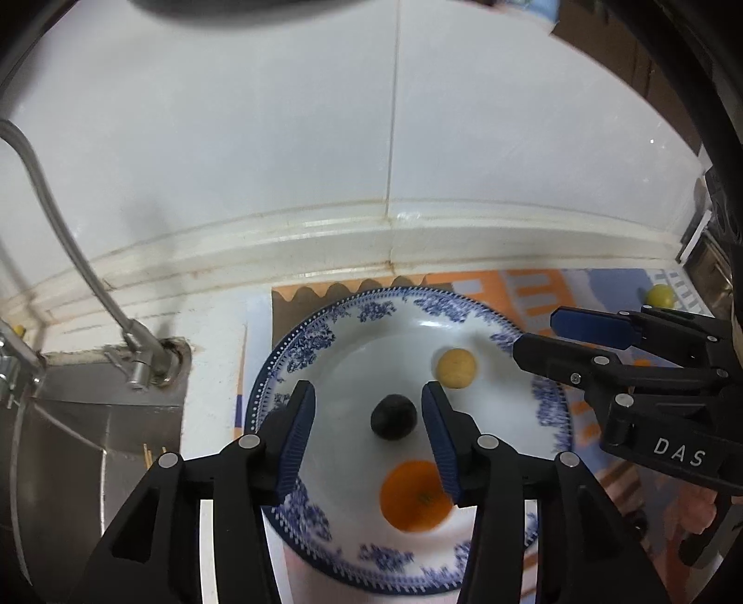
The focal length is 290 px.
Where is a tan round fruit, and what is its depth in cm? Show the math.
Position in the image: (455, 368)
Endpoints: (455, 389), (458, 348)
Size in pixels = sqrt((458 - 455)**2 + (389 - 348)**2) = 41 px
Actual size ~ 2.6 cm
Depth = focal length * actual size / size in pixels = 290 * 2.6 / 41 = 18.4 cm
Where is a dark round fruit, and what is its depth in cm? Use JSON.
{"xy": [393, 416], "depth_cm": 15.4}
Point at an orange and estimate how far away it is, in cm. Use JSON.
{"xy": [416, 495], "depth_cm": 11.5}
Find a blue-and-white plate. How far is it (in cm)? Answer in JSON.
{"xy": [307, 344], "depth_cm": 19.6}
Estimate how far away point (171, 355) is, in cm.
20.4
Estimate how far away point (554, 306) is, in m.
0.239
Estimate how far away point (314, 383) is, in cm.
18.3
